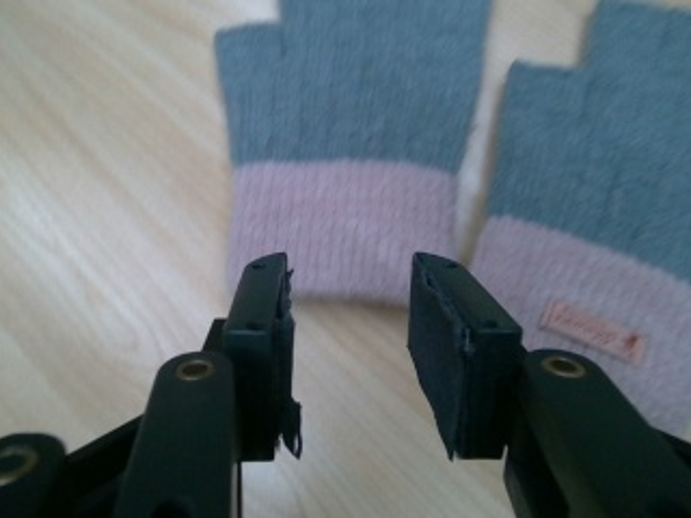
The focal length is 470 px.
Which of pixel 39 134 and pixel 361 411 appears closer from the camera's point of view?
pixel 361 411

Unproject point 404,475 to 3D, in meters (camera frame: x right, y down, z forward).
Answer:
(0.021, 0.077, 0.168)

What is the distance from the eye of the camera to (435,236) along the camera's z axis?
0.182 meters

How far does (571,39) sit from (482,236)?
0.090 metres

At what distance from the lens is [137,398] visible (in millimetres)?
175

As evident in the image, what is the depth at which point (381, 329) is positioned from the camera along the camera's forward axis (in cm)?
17.7

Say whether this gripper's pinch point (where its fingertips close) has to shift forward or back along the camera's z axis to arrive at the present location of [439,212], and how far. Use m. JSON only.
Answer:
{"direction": "forward", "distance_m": 0.071}

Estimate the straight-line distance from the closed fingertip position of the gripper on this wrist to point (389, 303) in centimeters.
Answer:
6.8

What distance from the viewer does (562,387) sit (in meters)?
0.066

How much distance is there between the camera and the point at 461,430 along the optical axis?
0.076m

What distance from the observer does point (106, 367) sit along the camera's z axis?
17.7 centimetres

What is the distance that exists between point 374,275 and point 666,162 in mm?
109

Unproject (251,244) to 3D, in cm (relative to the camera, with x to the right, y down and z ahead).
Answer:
(-3.7, -0.6, 18.4)

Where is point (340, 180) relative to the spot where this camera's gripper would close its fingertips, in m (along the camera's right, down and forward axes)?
(-0.003, -0.038, 0.074)

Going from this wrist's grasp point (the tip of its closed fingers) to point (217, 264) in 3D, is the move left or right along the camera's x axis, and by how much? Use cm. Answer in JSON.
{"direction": "left", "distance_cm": 5.1}

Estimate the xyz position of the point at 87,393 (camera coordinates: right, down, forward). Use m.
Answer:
(-0.101, 0.053, 0.176)

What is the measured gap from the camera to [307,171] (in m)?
0.188

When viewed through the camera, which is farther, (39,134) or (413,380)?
(39,134)

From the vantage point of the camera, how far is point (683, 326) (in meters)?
0.163

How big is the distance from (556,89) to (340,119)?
81 mm

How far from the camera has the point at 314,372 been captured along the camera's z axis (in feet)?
0.573

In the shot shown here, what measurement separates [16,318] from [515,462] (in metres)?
0.194

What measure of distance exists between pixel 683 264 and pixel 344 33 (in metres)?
0.153
